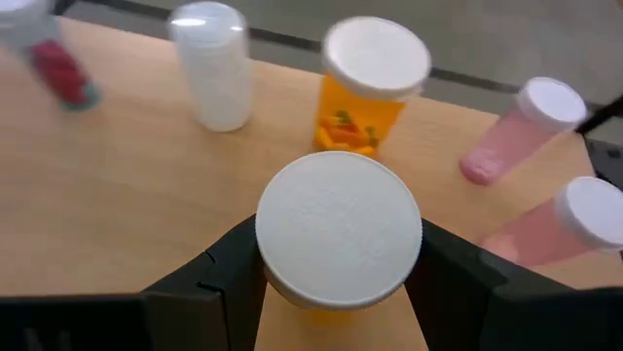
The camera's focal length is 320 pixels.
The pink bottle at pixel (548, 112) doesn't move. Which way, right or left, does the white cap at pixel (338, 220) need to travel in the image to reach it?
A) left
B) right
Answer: B)
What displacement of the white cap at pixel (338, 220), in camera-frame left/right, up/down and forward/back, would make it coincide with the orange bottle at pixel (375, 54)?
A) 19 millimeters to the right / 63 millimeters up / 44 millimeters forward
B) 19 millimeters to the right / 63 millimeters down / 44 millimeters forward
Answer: A)
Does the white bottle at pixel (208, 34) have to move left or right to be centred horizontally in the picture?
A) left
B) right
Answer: B)
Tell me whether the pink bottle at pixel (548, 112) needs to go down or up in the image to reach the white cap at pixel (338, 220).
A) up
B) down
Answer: B)
